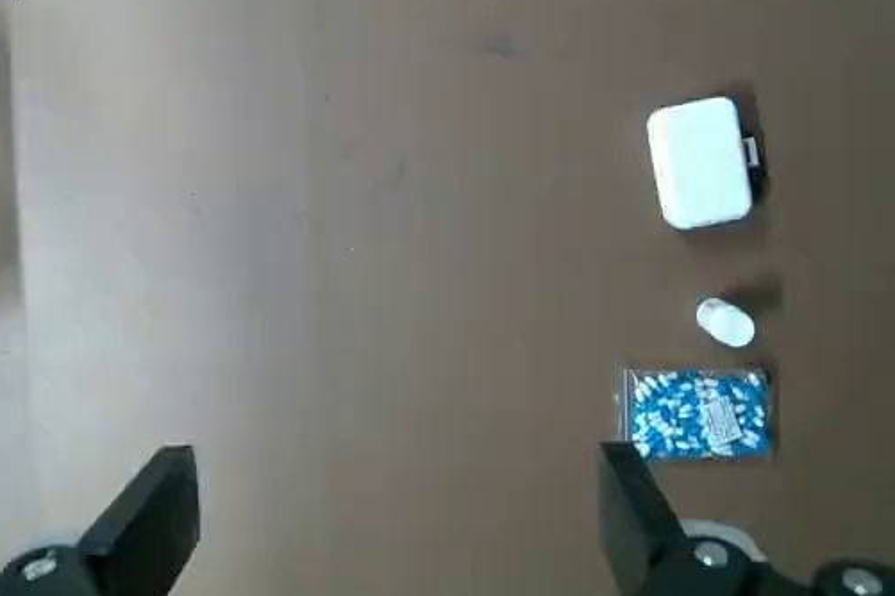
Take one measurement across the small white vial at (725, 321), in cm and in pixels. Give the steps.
Physical span: about 5.6 cm
Opposite edges: (699, 304), (751, 339)
Span in the image = sqrt((751 - 699)^2 + (339 - 304)^2) = 63 px
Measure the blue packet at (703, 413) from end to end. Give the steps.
Physical span: about 13.8 cm
Opposite edges: (622, 413), (770, 413)
Span in the image = 770 - 622 = 148 px
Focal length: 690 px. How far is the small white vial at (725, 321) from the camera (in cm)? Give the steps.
Depth = focal length * physical span / span in the image = 690 * 5.6 / 63 = 61.3 cm
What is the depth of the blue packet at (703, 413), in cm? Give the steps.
Depth = focal length * physical span / span in the image = 690 * 13.8 / 148 = 64.3 cm
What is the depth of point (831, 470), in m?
0.651
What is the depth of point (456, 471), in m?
0.658
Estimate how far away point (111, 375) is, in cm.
65.9
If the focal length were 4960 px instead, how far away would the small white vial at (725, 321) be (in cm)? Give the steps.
Depth = focal length * physical span / span in the image = 4960 * 5.6 / 63 = 440.9 cm
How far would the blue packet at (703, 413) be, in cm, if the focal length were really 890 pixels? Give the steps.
Depth = focal length * physical span / span in the image = 890 * 13.8 / 148 = 83.0 cm
